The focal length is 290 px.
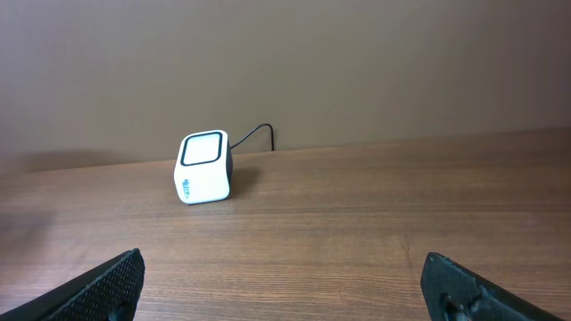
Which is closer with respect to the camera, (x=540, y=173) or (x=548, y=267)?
(x=548, y=267)

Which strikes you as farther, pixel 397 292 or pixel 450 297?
pixel 397 292

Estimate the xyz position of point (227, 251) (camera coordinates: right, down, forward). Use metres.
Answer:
(-0.073, 0.120, 0.380)

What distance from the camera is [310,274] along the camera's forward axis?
32.6cm

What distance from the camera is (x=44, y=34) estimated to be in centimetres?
59.4

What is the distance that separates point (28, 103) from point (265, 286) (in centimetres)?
73.8

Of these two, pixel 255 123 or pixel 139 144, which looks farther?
pixel 139 144

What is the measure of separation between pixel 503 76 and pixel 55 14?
86.5cm

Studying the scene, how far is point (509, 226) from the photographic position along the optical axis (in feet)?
1.13

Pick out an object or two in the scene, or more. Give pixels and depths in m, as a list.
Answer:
- plain brown wall (358,61): 0.539 m

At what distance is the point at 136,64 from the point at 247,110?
250 mm

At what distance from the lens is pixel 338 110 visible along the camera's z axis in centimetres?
58.9

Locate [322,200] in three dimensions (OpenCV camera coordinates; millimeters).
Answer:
(62, 63, 454)

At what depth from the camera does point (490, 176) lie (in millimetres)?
443

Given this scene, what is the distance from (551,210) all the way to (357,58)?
0.37 meters

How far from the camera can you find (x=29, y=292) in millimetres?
367

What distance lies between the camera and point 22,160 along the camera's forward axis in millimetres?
764

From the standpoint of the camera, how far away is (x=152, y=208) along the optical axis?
20.04 inches
